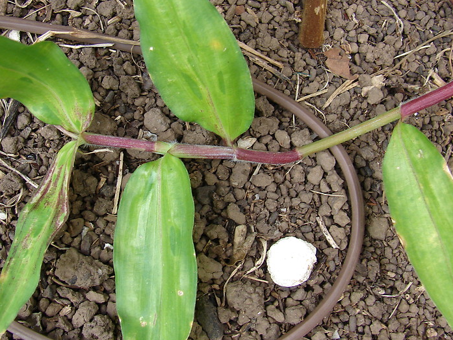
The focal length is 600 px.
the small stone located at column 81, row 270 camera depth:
16.8 cm.
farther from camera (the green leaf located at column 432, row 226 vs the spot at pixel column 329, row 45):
The spot at pixel column 329, row 45.
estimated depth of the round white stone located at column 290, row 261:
17.0 cm.
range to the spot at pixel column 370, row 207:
17.6 cm.
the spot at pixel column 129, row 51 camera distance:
17.3 cm.
